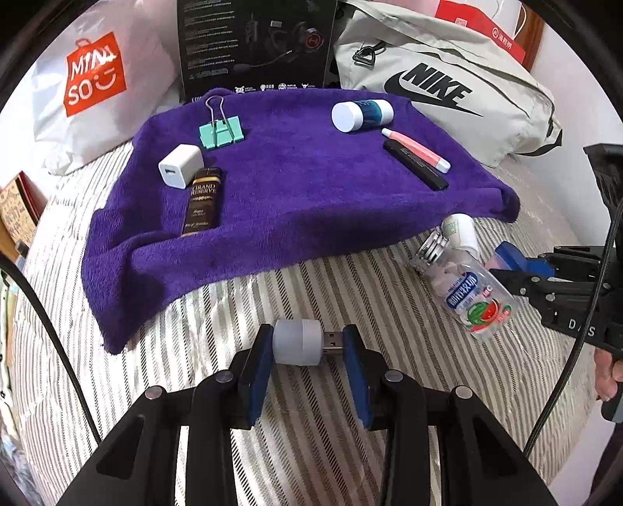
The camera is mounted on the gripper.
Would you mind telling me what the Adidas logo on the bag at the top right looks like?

It's a black Nike swoosh, not Adidas.

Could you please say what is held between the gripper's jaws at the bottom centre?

A white USB stick or adapter.

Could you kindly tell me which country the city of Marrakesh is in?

Marrakesh is in Morocco.

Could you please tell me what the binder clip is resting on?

The binder clip is resting on a purple towel.

Which sits in front relative to the camera, the surface at (211, 234) or the purple towel at (296, 195)?

the surface at (211, 234)

